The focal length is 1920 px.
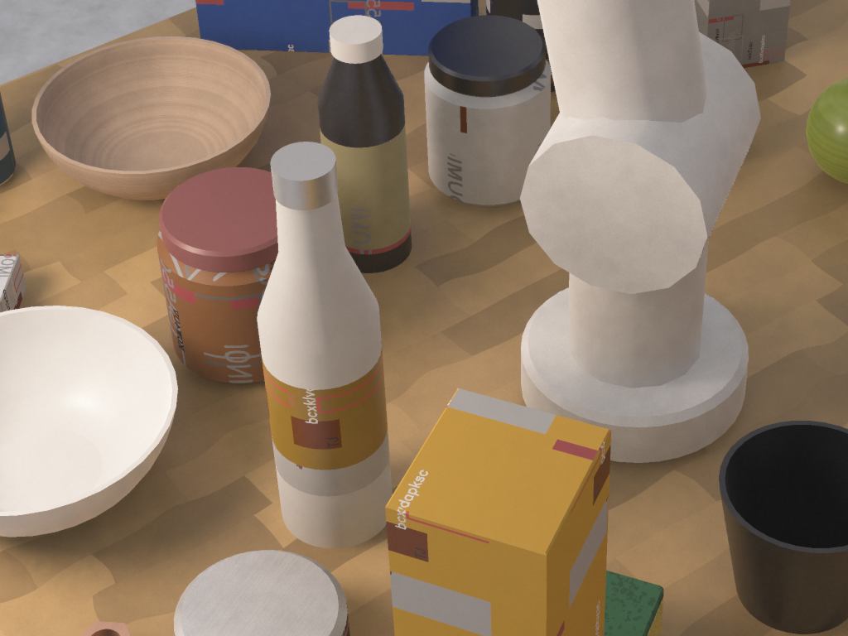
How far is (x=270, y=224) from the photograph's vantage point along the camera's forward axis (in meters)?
1.06

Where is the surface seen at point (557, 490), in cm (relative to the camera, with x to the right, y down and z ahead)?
(5.2, 6.7, 74.7)

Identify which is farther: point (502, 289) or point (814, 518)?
point (502, 289)

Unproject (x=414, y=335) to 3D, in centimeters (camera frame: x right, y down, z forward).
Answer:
(-0.6, 1.1, 113.3)

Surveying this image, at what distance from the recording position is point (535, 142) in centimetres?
119.8

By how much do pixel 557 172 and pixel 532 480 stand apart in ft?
0.78

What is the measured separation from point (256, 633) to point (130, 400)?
0.20m

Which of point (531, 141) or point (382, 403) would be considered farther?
point (531, 141)

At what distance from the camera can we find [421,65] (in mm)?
1346

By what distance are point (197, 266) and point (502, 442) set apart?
1.089 ft

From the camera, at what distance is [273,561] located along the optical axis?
3.142 ft

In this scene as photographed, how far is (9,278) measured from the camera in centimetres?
114.4

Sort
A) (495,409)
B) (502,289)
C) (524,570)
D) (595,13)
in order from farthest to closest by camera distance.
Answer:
(502,289)
(595,13)
(495,409)
(524,570)

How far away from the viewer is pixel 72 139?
1266 millimetres

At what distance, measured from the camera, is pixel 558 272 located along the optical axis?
3.844 ft

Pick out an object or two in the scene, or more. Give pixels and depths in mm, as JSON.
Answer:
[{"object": "cup", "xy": [793, 508], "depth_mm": 985}, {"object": "bowl", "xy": [151, 114], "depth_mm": 1300}]

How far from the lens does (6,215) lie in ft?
4.05

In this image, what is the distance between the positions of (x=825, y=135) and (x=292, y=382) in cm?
43.2
